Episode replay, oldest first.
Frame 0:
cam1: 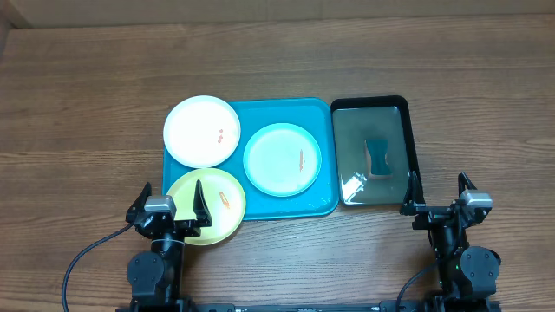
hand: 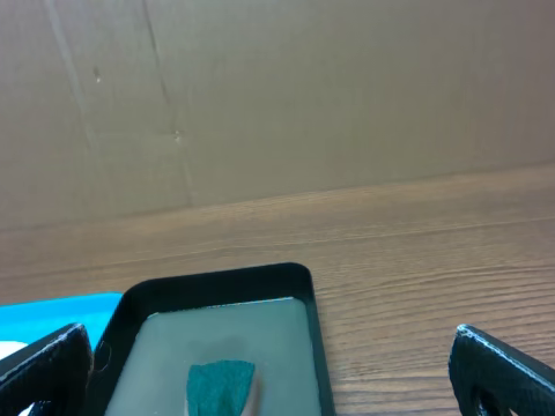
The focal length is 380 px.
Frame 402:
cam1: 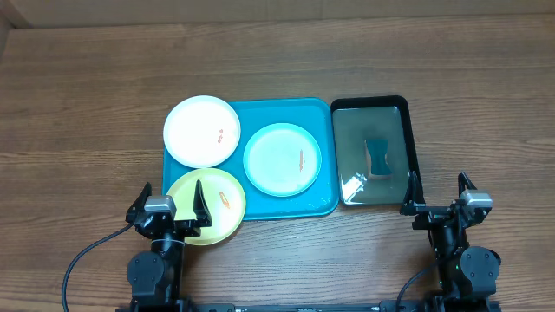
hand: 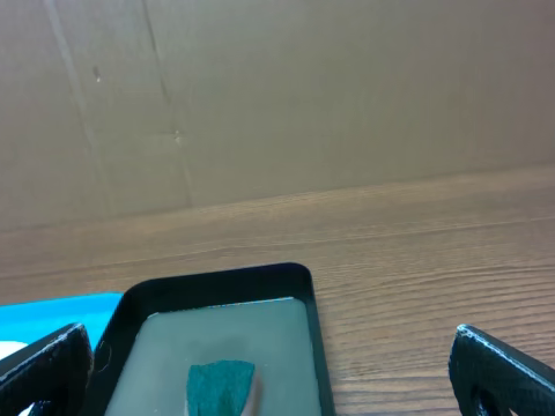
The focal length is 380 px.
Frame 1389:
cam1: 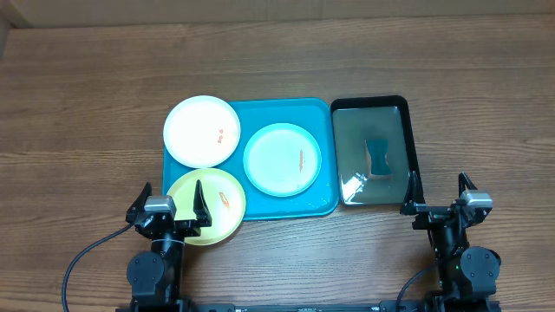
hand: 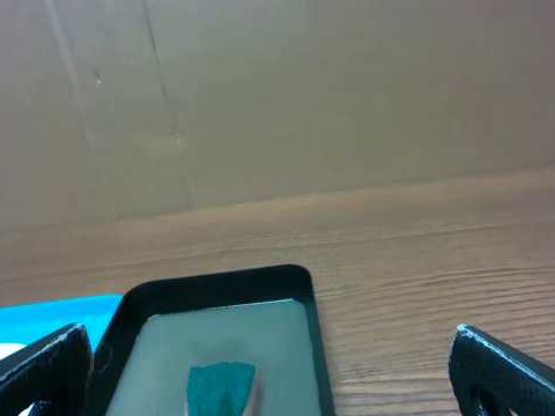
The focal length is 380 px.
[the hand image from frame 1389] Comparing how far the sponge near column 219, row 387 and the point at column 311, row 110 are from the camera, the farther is the point at column 311, row 110.
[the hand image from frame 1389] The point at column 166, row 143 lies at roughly 61 cm from the camera.
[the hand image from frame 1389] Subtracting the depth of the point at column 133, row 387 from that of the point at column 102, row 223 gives 33 cm.
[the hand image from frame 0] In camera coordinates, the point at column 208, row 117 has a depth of 59 cm.
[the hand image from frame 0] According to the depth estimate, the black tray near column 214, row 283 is 38 cm from the camera.
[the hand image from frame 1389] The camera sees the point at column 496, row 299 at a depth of 36 cm.
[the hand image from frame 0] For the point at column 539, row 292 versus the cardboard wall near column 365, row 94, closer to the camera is the point at column 539, row 292.
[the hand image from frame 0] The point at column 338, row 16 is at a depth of 53 cm.
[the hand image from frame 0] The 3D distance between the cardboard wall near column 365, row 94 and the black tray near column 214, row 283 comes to 38 cm.
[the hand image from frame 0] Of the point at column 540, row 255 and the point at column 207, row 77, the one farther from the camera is the point at column 207, row 77.
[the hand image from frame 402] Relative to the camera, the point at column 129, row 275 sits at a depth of 48 cm.
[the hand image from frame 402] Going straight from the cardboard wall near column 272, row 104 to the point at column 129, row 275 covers 33 cm.
